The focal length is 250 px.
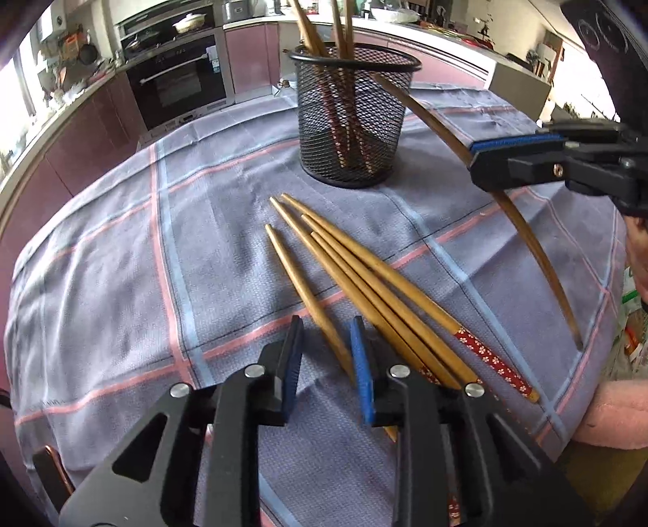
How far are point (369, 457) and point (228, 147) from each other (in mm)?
266

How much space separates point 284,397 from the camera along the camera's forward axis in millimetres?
70

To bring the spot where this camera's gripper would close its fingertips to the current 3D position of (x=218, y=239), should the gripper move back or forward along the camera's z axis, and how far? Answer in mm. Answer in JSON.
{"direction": "forward", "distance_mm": 26}

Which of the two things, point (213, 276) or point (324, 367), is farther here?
point (213, 276)

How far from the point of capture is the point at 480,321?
13.1 centimetres

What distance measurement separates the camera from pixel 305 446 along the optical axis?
0.314 ft

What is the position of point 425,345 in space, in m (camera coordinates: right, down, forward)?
(0.054, 0.046, 0.123)

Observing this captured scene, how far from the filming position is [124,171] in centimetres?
19.8

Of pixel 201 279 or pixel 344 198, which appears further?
pixel 344 198

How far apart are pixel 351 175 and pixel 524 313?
163 millimetres

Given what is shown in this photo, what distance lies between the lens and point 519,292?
139 mm

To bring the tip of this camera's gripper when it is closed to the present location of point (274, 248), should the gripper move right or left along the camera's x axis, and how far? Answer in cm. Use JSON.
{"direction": "left", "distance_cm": 3.2}

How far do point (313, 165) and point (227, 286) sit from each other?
11.0cm

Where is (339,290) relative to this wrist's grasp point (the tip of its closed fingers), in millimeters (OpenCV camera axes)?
(8, -19, 9)

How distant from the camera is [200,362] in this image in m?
0.114

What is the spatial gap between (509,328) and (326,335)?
0.120m

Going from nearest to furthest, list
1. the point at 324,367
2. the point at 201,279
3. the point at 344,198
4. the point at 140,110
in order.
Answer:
the point at 324,367 → the point at 201,279 → the point at 344,198 → the point at 140,110

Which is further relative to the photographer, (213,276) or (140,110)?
(140,110)

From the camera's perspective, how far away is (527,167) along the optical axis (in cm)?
6.5

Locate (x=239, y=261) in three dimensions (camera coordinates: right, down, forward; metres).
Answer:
(-0.054, 0.000, 0.149)

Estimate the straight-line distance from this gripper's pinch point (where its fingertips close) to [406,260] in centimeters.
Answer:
6.6

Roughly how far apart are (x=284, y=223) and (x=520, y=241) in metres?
0.190

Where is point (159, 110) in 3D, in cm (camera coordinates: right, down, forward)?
(-143.0, -129.3, 147.4)

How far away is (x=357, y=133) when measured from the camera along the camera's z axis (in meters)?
0.148

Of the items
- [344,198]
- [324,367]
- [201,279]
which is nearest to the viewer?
[324,367]

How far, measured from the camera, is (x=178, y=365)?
0.111 meters

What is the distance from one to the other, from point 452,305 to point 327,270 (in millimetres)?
80
